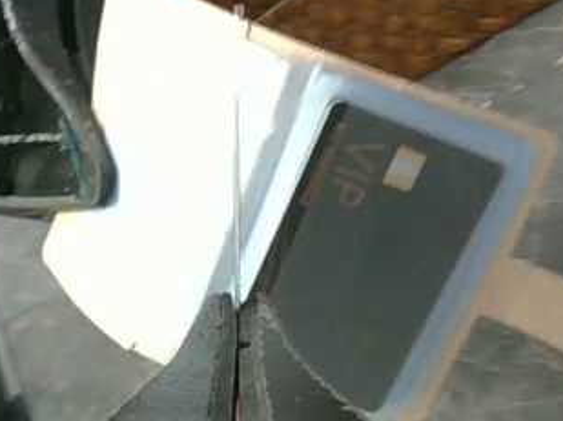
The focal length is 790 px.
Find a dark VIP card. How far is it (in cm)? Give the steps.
Location: (394, 194)
Edge pixels: (285, 221), (441, 291)
Apparent size = √((441 − 285)² + (291 − 221)²) = 171 px
Real size ≈ 4.3 cm
Distance = focal length × real size ÷ apparent size = 790 × 4.3 ÷ 171 = 19.9 cm
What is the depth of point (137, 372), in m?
0.447
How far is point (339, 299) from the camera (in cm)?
20.4
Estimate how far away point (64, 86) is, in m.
0.259
